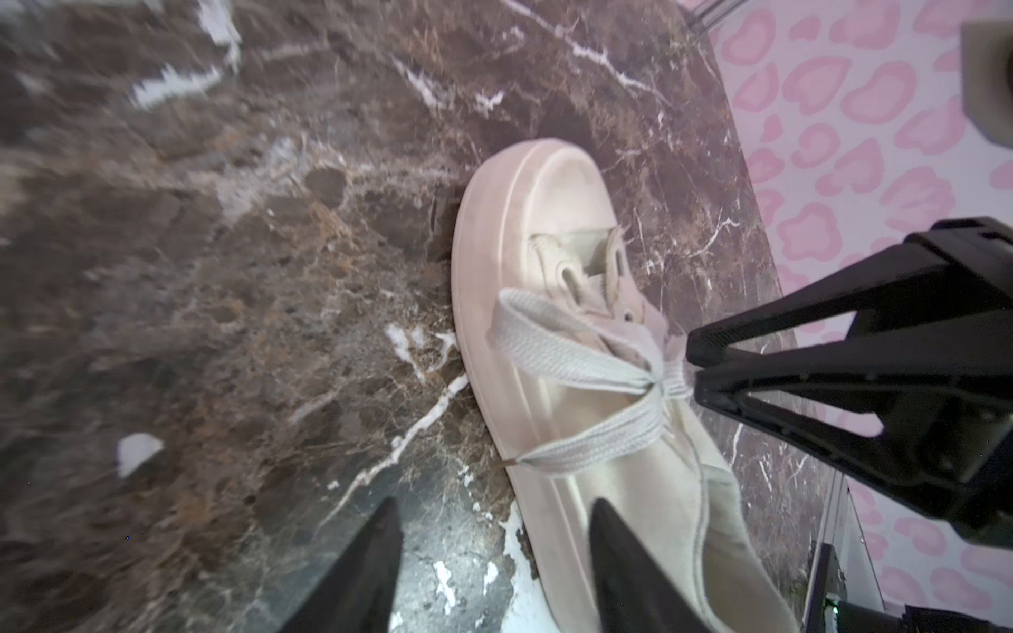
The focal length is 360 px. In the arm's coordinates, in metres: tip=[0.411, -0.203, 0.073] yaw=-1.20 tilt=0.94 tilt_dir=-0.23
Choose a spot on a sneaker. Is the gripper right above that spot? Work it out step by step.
Sneaker: pixel (571, 352)
Going straight down, the gripper lands at: (391, 487)
Gap right in the image ≈ 0.043 m
Gap up in the image ≈ 0.048 m
Image right, in the arm's axes = (cos(yaw), sin(yaw)) = (cos(-1.20), sin(-1.20)) = (0.362, -0.932)
Image up, in the arm's axes = (-sin(yaw), cos(yaw)) = (0.932, 0.362)
Move = gap right × image right + gap up × image up = 0.043 × (0.362, -0.932) + 0.048 × (0.932, 0.362) = (0.060, -0.023) m
Target = tip + move = (0.411, -0.203) + (0.060, -0.023) = (0.471, -0.226) m
Length of the move = √(0.060² + (-0.023)²) = 0.064 m
Lined up (within 0.02 m)? 0.064 ≥ 0.02, so no
